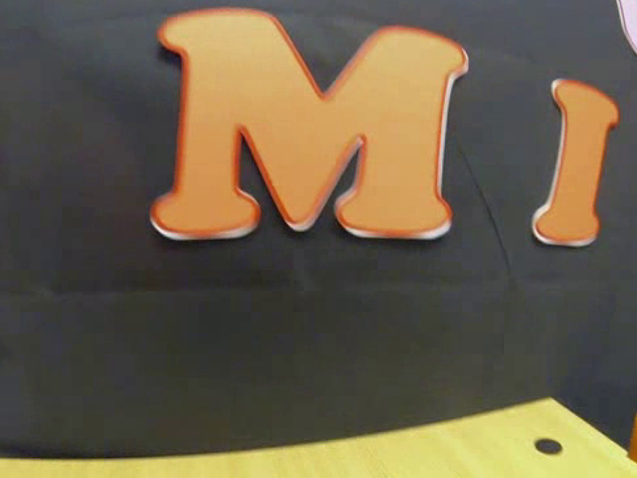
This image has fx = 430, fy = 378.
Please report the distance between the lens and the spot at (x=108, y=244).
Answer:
34.6 cm.
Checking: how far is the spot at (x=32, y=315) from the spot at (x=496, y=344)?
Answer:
52.6 cm or so.
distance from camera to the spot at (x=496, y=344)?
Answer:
47.8 cm, roughly.
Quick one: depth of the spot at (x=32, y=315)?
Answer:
It's about 33.2 cm away.
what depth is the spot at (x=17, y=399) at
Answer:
Roughly 34.1 cm.
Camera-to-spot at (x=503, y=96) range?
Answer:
The spot at (x=503, y=96) sits about 40.1 cm away.
